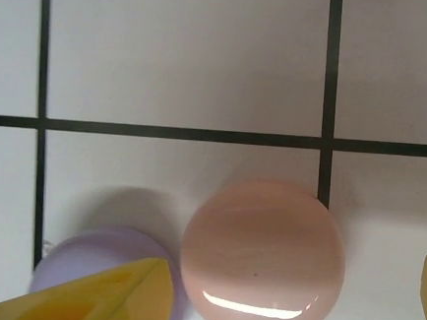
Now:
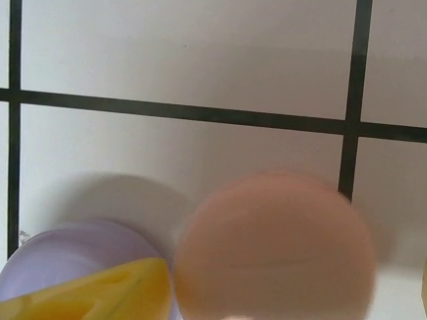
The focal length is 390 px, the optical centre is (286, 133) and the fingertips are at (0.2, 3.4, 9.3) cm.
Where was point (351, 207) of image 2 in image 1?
[328, 211]
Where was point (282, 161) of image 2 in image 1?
[269, 174]
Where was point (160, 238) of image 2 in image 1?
[169, 242]
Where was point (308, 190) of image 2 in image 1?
[291, 196]
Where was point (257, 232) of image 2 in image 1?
[249, 231]
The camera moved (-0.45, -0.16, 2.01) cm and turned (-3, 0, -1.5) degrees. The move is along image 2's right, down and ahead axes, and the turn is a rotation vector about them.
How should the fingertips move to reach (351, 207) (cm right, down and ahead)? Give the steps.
Match in image 1: (328, 211)
Lens distortion: small
With the camera's turn undone = (328, 211) rotated by (3, 0, 1.5) degrees = (326, 191)
Disparity in x = 326 - 351 = -25 px
Pixels from centre = 326 - 286 = 40 px
Depth = (focal length * move right - pixels from centre * move ahead) / disparity = (390 * (-0.45) - 40 * 2.01) / (-25) = (-175.5 - 80.4) / (-25) = -255.9 / (-25) = 10.2 cm
Right of the camera = (x - centre x) * depth / focal length = (351 - 286) * 10.2 / 390 = 1.7 cm
Down from the camera = (y - centre y) * depth / focal length = (207 - 133) * 10.2 / 390 = 1.9 cm
Offset = (right, down, depth) - fingertips = (1.7, 1.9, 10.2) - (0.2, 3.4, 9.3) = (1.5, -1.5, 0.9) cm
Between the fingers? maybe
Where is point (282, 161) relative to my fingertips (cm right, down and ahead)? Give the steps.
Match in image 1: (269, 174)
Lens distortion: small
With the camera's turn undone = (269, 174) rotated by (3, 0, 1.5) degrees = (268, 153)
Disparity in x = 268 - 282 = -14 px
Pixels from centre = 268 - 286 = -18 px
Depth = (focal length * move right - pixels from centre * move ahead) / disparity = (390 * (-0.45) - (-18) * 2.01) / (-14) = (-175.5 - (-36.18)) / (-14) = -139.32 / (-14) = 10.0 cm
Right of the camera = (x - centre x) * depth / focal length = (282 - 286) * 10.0 / 390 = -0.1 cm
Down from the camera = (y - centre y) * depth / focal length = (161 - 133) * 10.0 / 390 = 0.7 cm
Offset = (right, down, depth) - fingertips = (-0.1, 0.7, 10.0) - (0.2, 3.4, 9.3) = (-0.3, -2.7, 0.7) cm
Between the fingers? no
